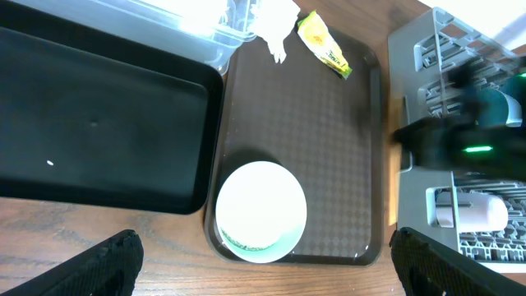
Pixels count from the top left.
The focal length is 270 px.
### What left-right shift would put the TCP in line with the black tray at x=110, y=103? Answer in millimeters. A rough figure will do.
left by 184

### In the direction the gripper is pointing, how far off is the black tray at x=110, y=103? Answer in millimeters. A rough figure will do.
234

